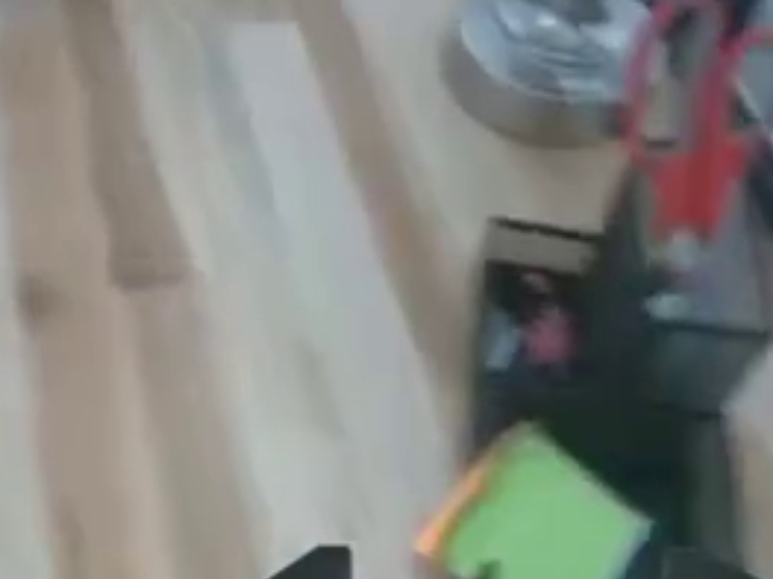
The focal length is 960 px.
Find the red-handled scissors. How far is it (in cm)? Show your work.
Location: (692, 171)
Endpoints: (628, 85), (750, 162)
Size in pixels = √((750 - 628)² + (162 - 85)²) = 144 px
Real size ≈ 6.1 cm
Depth = focal length · real size / size in pixels = 960 · 6.1 / 144 = 40.7 cm
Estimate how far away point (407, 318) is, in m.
0.471
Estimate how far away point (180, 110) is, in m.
0.518
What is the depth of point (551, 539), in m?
0.405
